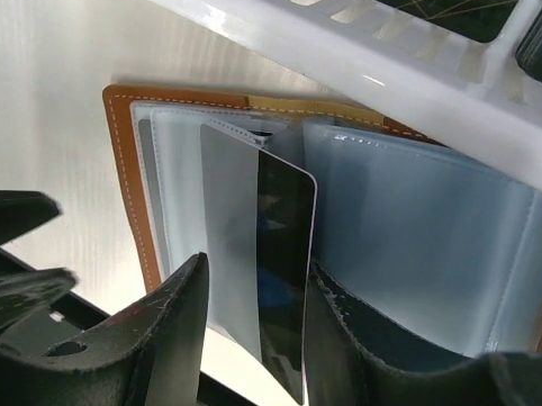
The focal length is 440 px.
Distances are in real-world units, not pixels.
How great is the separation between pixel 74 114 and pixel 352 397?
0.156 metres

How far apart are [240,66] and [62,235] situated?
0.135 meters

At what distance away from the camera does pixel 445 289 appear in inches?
4.49

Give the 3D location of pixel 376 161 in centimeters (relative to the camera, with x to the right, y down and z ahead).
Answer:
(2.6, -1.0, 11.1)

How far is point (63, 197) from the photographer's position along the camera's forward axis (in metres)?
0.200

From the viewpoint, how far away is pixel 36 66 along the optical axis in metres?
0.171

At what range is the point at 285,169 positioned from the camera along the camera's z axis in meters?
0.115

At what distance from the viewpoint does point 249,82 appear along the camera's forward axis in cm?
13.7

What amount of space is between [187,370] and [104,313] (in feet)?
0.496

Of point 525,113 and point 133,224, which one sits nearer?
point 525,113

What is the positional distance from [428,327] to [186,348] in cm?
6.6

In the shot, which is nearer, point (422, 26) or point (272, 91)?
point (422, 26)

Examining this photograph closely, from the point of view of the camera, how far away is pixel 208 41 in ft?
0.447

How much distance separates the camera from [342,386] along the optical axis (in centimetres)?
7.1

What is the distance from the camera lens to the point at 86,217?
200mm

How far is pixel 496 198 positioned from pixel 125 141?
124 mm

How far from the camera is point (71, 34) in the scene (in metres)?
0.157

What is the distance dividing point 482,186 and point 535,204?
1.1 cm

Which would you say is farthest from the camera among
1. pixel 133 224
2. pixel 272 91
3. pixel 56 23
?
pixel 133 224

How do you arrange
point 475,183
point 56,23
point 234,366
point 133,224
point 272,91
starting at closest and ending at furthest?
point 475,183
point 272,91
point 56,23
point 133,224
point 234,366

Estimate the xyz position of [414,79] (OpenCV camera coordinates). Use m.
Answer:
(0.025, -0.022, 0.077)

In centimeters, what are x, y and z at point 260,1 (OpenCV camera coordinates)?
(-0.2, -3.9, 8.5)

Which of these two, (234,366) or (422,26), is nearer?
(422,26)
